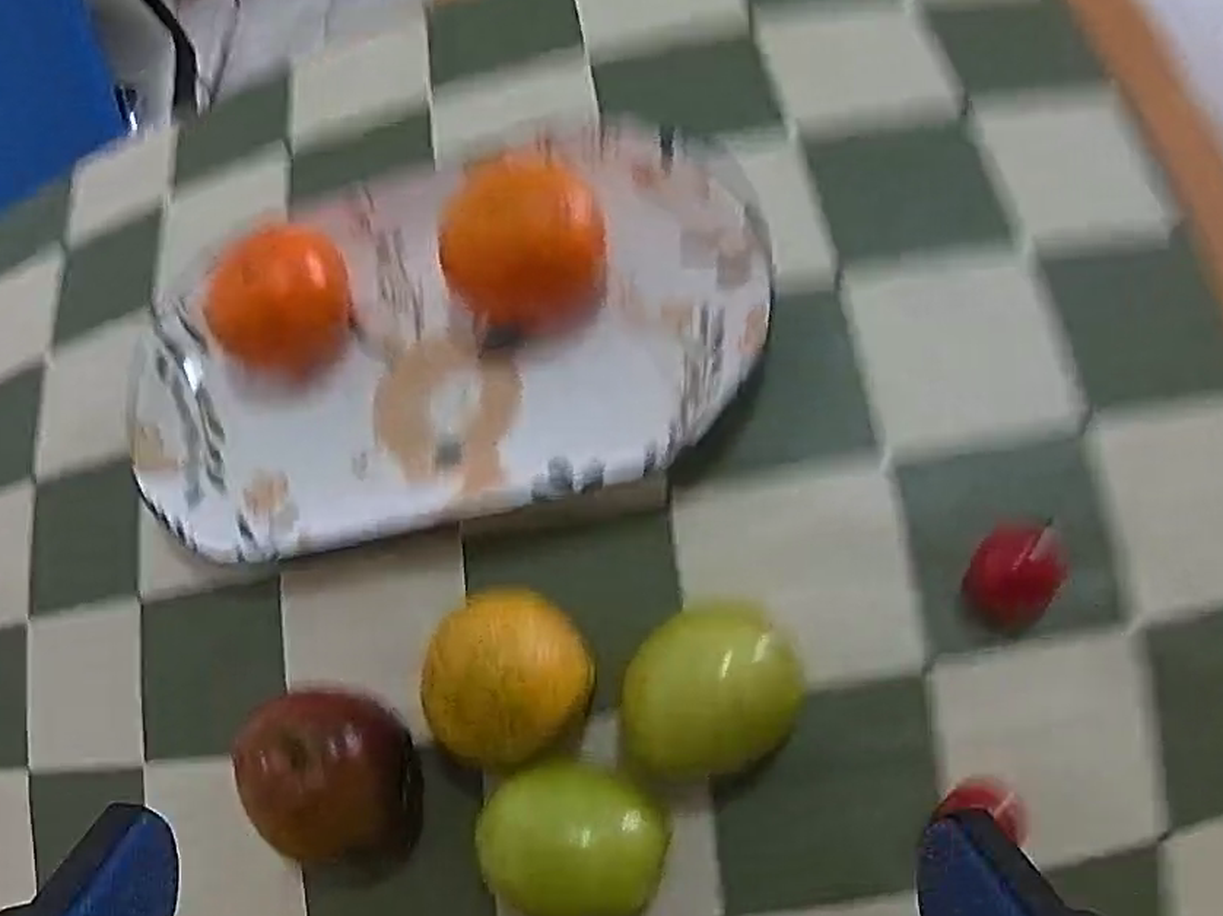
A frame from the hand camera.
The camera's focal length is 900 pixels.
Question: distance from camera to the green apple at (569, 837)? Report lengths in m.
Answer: roughly 0.258 metres

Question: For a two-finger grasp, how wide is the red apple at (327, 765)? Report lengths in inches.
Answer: roughly 2.5 inches

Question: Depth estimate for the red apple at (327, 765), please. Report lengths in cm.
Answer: roughly 27.9 centimetres

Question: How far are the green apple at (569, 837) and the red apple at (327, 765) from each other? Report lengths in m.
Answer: roughly 0.082 metres

